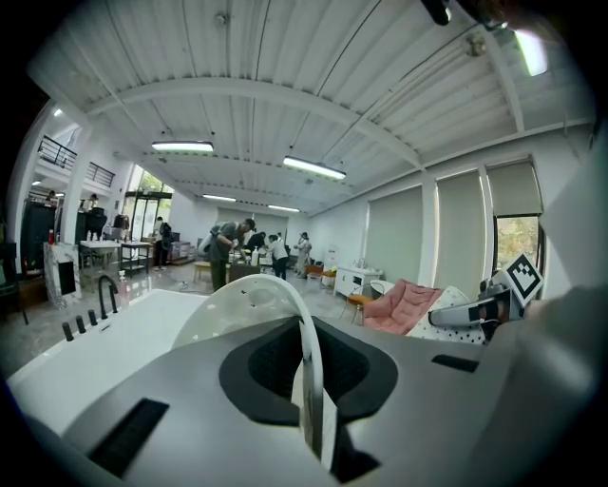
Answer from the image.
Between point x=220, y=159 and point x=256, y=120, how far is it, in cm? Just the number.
150.0
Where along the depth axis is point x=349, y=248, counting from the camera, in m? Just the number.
3.953
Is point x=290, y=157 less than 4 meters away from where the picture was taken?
yes
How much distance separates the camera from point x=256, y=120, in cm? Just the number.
169.8
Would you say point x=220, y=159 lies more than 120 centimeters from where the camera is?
yes
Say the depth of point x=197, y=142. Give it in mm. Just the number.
1707
